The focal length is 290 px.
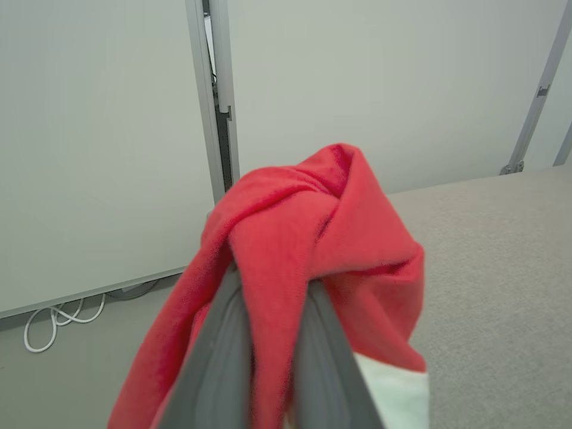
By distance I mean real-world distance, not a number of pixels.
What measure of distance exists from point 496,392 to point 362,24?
724 mm

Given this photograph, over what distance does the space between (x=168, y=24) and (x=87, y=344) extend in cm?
75.0

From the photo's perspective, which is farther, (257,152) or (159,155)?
(257,152)

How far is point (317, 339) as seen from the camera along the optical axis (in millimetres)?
66

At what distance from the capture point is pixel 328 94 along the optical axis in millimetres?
721

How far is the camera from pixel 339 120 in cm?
77.1

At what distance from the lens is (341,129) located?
788mm

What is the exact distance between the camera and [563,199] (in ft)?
1.783

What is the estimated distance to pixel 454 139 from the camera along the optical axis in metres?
0.976

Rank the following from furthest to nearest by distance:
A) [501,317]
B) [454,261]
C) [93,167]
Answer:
1. [93,167]
2. [454,261]
3. [501,317]

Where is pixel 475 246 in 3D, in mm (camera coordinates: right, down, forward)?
(271, 46, 424)

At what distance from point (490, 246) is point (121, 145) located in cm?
69.4

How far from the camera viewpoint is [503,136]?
1.068 m

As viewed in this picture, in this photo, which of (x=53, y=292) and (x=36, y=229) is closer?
(x=36, y=229)

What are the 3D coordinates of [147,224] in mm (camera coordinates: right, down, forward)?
(-347, 26, 708)

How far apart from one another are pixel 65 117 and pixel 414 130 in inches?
35.17

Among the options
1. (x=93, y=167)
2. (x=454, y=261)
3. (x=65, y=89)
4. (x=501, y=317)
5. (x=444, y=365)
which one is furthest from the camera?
(x=93, y=167)

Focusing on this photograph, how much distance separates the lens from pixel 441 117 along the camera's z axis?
903 mm

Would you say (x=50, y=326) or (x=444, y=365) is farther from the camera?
(x=50, y=326)

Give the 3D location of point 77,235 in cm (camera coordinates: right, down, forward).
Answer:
(-48.9, 5.0, 65.2)

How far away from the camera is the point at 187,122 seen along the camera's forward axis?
62.8 cm

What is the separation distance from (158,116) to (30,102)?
0.743 feet

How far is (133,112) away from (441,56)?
0.796 metres
